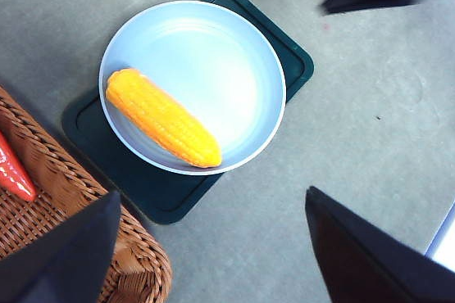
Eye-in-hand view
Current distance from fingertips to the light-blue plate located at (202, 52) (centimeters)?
33.4 centimeters

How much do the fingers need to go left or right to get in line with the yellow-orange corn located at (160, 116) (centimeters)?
Left by 5.4 centimeters

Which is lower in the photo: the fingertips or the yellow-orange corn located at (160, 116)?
The fingertips

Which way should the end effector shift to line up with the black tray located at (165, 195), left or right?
Left

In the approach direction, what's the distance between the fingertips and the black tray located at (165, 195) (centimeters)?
22.0 centimeters

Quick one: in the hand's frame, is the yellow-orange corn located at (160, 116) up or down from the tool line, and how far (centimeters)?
Down by 6.3 centimeters

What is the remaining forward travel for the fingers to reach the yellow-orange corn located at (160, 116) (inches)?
9.2 inches

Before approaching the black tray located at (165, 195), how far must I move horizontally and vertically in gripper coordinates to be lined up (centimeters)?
Left by 5.1 centimeters; down by 14.4 centimeters

